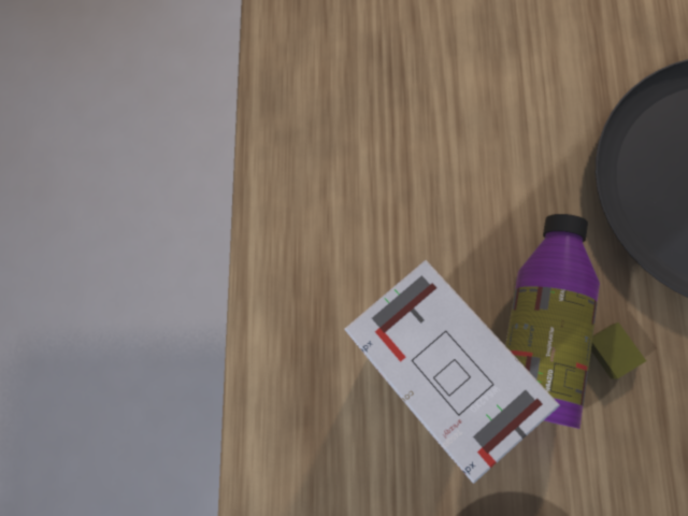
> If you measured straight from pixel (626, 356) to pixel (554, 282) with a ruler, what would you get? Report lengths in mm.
86 mm
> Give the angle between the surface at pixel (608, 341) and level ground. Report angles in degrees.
0°
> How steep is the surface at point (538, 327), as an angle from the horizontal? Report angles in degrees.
30°
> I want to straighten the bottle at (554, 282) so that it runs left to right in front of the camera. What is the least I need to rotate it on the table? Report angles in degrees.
77°
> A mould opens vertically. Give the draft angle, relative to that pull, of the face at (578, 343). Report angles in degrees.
60°
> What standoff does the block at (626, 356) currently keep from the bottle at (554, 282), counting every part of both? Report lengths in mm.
8 mm
